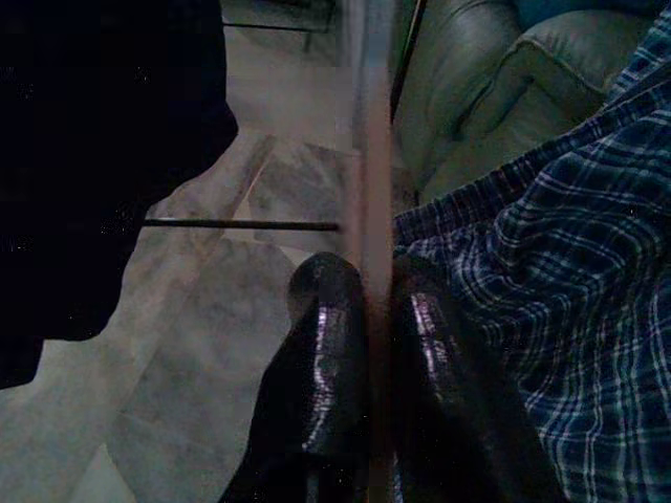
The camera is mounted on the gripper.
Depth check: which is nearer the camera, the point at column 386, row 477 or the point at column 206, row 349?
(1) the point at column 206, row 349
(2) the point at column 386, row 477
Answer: 2
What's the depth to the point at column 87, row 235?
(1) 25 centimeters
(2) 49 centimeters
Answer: 1
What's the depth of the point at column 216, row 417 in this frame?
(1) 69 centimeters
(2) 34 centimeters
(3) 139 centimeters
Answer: 1
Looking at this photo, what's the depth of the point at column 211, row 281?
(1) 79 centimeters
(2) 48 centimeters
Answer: 1
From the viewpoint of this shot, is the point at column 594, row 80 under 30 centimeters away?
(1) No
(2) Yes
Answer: 1
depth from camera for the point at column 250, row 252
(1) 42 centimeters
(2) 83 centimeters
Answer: 2
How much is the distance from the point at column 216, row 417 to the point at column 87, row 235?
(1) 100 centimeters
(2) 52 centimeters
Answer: 2
